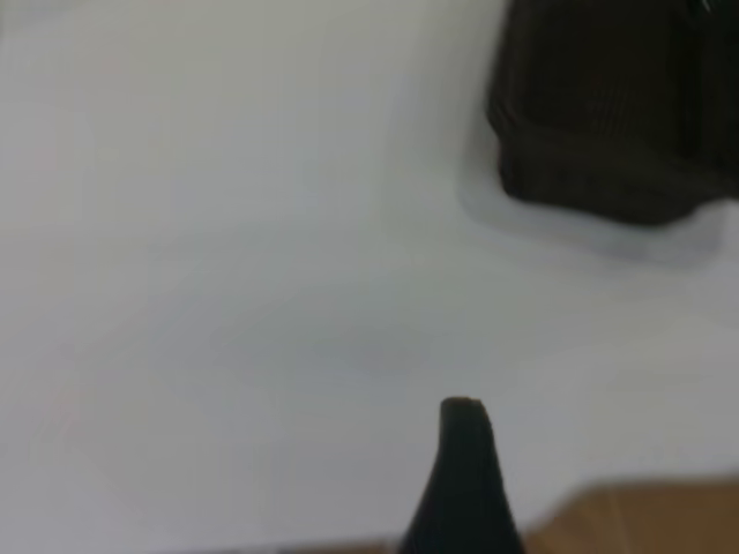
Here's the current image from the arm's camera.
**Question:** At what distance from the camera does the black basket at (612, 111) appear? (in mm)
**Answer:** Depth: 582 mm.

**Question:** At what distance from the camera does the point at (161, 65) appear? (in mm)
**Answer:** Depth: 615 mm.

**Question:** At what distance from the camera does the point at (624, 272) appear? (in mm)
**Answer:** Depth: 530 mm.

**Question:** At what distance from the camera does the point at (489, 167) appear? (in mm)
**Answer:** Depth: 571 mm.

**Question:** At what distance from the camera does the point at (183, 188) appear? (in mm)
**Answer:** Depth: 560 mm.

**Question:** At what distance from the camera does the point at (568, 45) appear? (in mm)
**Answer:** Depth: 612 mm.

